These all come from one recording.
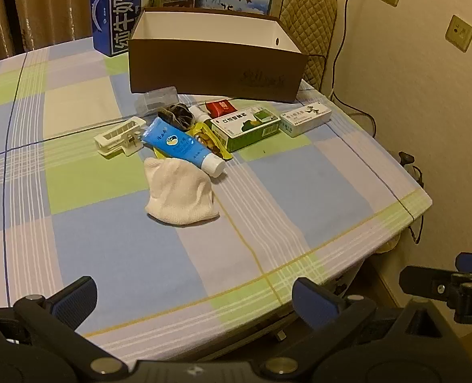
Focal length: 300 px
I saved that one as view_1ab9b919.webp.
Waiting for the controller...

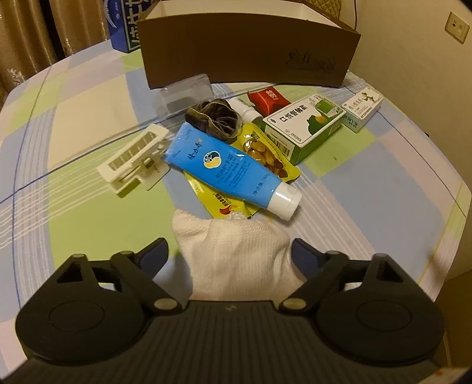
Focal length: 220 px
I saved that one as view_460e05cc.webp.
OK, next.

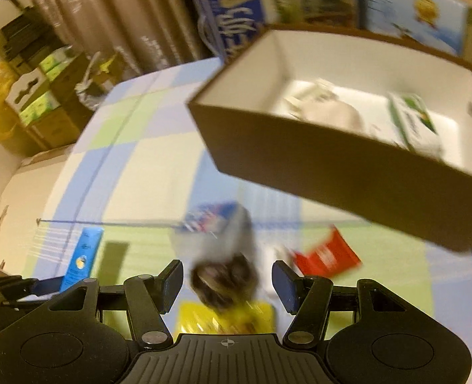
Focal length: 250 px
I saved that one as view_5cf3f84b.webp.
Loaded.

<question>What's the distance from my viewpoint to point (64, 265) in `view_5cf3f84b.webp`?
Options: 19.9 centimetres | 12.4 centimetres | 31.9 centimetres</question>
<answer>31.9 centimetres</answer>
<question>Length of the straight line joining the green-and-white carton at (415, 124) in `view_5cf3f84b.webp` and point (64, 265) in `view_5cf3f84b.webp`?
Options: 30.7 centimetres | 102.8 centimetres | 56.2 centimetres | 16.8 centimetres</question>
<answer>56.2 centimetres</answer>
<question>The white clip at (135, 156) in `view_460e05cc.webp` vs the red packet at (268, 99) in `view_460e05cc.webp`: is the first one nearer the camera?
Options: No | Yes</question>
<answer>Yes</answer>
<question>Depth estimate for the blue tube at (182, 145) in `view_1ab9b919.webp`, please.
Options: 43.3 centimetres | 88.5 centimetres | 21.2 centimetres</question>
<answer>43.3 centimetres</answer>
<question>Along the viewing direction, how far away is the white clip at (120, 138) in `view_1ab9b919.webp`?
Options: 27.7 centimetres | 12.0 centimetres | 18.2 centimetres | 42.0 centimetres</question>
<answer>42.0 centimetres</answer>
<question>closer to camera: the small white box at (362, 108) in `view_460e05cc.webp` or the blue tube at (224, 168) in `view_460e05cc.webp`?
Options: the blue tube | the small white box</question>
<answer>the blue tube</answer>
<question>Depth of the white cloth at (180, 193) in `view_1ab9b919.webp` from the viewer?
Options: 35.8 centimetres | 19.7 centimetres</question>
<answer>35.8 centimetres</answer>
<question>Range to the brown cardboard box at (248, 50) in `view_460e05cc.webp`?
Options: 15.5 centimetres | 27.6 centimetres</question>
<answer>27.6 centimetres</answer>
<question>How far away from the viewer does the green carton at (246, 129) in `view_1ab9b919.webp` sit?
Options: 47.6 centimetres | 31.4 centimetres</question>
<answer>47.6 centimetres</answer>
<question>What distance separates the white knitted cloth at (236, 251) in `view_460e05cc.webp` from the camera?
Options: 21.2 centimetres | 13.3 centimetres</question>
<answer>13.3 centimetres</answer>
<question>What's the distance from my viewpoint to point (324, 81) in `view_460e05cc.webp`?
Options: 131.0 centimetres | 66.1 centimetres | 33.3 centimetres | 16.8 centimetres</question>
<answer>33.3 centimetres</answer>
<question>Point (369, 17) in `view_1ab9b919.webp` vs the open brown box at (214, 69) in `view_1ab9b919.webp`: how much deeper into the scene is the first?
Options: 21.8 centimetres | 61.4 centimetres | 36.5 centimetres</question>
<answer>36.5 centimetres</answer>
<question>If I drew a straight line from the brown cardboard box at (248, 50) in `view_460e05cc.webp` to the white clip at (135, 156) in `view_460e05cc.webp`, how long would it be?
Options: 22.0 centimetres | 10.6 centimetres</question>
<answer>22.0 centimetres</answer>
